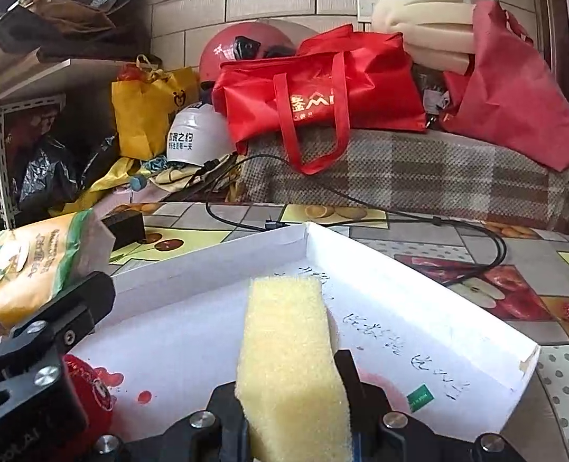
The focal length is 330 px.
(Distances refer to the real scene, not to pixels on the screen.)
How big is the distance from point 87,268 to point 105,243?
0.64 inches

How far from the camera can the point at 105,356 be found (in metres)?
0.20

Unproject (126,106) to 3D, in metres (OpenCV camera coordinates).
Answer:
(-0.391, -0.321, 0.704)

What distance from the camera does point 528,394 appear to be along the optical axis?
15.9 centimetres

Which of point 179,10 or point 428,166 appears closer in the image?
point 428,166

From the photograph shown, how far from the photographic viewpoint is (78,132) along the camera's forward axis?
2.862 ft

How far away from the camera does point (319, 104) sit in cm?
54.5

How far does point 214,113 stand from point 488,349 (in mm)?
725

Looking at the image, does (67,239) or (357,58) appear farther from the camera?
(357,58)

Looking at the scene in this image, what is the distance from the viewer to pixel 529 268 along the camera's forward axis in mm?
319

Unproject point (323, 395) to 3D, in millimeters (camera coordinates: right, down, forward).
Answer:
(9, 41, 73)

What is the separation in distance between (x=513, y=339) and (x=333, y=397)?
164 mm

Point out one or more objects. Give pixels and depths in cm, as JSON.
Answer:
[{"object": "yellow sponge block", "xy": [292, 382], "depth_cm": 7.7}]

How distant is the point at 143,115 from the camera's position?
728 millimetres

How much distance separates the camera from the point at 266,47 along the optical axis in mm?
667

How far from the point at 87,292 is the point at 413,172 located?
1.874ft

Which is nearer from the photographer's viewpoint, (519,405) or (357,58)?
(519,405)

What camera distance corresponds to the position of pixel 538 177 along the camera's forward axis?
1.516 ft
